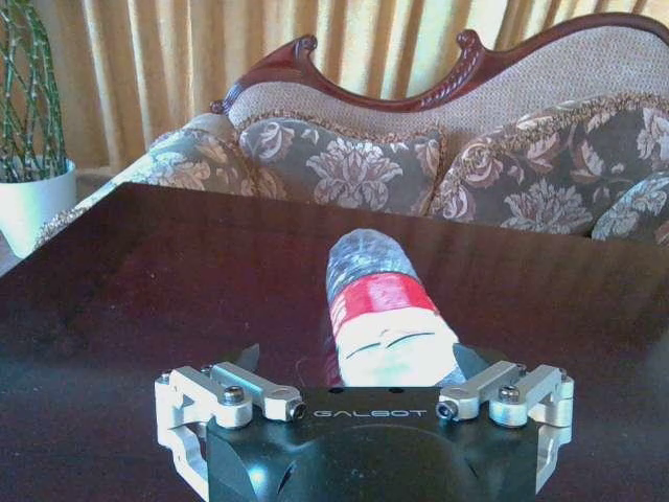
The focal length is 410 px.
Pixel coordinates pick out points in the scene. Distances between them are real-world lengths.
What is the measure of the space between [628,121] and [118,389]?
1.540m

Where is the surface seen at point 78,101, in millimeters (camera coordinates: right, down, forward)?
(-1300, -777, 2056)

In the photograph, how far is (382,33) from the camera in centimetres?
187.6

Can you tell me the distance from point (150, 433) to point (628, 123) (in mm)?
1540

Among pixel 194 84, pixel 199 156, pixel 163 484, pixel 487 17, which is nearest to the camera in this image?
pixel 163 484

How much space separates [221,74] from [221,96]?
104 millimetres

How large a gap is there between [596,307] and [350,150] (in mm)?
1089

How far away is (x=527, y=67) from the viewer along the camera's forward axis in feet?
4.719

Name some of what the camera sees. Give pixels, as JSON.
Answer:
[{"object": "bottle", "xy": [382, 315]}]

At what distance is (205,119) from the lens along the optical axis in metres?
1.469

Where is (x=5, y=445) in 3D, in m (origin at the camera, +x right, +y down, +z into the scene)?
(-0.170, 0.097, 0.210)

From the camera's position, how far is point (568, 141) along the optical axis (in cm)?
130.5

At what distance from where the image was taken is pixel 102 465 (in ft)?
0.676

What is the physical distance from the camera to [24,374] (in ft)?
0.806

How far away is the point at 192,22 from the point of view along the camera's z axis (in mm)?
1887

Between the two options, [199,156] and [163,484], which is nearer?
[163,484]

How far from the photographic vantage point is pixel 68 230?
0.380m

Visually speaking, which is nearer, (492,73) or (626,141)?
(626,141)
